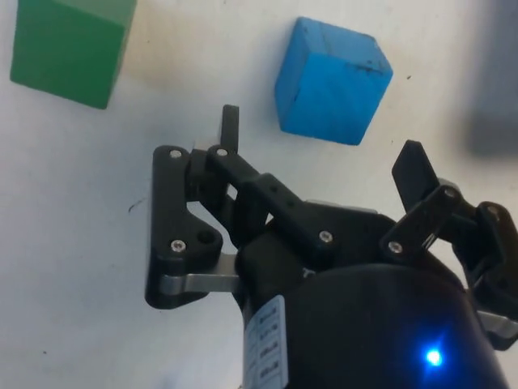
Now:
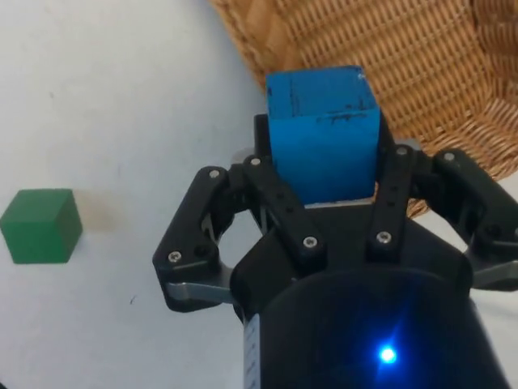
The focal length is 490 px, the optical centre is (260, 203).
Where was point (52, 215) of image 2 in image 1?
[117, 17]
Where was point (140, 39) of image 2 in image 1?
out of view
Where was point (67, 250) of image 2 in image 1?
[111, 89]
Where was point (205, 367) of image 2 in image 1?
[179, 321]
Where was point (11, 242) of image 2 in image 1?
[26, 39]
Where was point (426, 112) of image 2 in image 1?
out of view
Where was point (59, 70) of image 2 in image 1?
out of view
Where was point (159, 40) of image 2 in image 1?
out of view
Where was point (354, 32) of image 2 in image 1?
out of view
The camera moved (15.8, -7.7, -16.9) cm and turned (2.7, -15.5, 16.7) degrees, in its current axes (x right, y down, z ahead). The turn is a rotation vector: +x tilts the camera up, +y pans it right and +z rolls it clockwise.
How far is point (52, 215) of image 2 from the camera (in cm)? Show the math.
In image 1: (117, 17)
Lens distortion: small
With the camera's turn undone = (117, 17) rotated by (-2.7, 15.5, -16.7) degrees = (212, 79)
Parallax in x = 212 − 52 = 160 px
Pixels from centre = 212 − 260 = -48 px
Depth = (focal length × move right − pixels from centre × move ahead) / parallax = (490 × 15.8 − (-48) × (-16.9)) / 160 = (7742 − 811.2) / 160 = 6930.8 / 160 = 43.3 cm
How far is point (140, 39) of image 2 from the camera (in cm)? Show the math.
In image 1: out of view, so can't triangulate
Depth by eye ≈ 38.6 cm
